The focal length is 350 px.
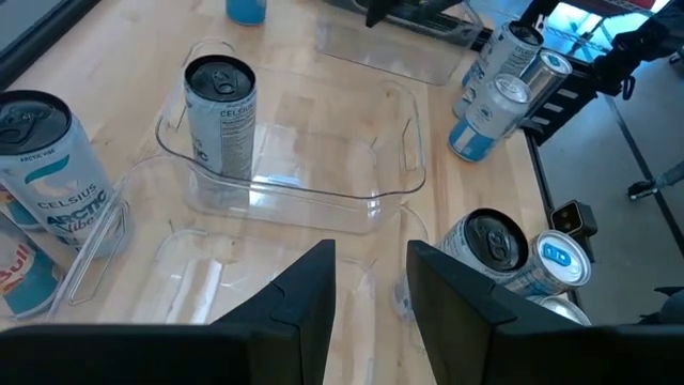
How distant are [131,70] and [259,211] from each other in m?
0.274

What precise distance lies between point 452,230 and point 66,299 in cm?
33.4

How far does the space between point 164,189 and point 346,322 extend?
24.7 cm

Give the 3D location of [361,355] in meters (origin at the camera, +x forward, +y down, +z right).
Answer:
(0.343, 0.158, 0.017)

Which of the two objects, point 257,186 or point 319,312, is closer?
point 319,312

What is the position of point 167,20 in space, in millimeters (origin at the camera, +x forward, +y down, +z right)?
(536, -274, -278)

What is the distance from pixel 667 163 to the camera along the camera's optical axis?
2357 millimetres

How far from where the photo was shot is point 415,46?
68.5 centimetres

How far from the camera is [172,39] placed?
51.8 centimetres

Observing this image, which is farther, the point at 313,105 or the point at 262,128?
the point at 313,105

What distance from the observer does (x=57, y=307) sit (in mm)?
294

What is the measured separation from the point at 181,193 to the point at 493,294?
38.3cm

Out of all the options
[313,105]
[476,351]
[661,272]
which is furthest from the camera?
[661,272]

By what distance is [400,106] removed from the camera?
0.572m

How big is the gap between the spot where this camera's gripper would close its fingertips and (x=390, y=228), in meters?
0.329

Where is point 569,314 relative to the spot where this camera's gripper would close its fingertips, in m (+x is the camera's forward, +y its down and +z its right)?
(0.173, 0.079, 0.174)

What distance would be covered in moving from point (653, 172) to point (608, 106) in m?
0.641

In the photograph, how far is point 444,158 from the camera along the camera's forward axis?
53.0cm

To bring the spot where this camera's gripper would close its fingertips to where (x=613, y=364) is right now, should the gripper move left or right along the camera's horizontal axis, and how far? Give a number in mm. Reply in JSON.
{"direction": "right", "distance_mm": 18}

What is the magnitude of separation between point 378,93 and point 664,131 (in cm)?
314.5

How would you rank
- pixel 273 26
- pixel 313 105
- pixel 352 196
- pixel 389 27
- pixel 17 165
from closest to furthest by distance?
pixel 17 165
pixel 352 196
pixel 313 105
pixel 273 26
pixel 389 27

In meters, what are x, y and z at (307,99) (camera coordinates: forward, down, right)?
(0.522, -0.145, -0.057)

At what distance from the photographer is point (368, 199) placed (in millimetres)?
449

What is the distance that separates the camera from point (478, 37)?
2.511ft

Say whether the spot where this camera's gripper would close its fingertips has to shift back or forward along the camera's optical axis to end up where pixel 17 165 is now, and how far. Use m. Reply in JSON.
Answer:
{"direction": "forward", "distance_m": 0.098}

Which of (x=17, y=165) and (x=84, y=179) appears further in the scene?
(x=84, y=179)

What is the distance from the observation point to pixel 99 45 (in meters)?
0.473
